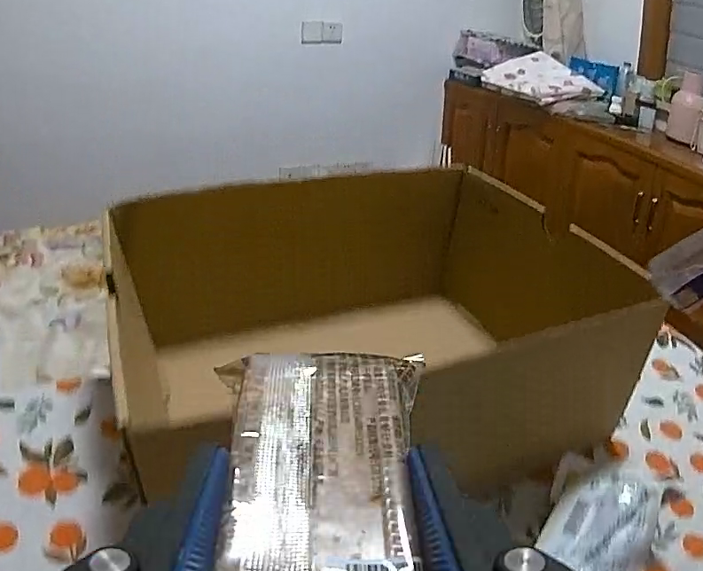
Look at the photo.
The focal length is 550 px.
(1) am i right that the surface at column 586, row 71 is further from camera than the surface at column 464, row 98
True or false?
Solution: false
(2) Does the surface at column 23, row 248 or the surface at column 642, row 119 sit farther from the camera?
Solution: the surface at column 642, row 119
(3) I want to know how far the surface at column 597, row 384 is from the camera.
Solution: 29.4 cm
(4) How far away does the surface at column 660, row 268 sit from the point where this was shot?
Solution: 21.1 cm
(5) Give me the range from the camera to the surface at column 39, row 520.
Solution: 26.0 cm
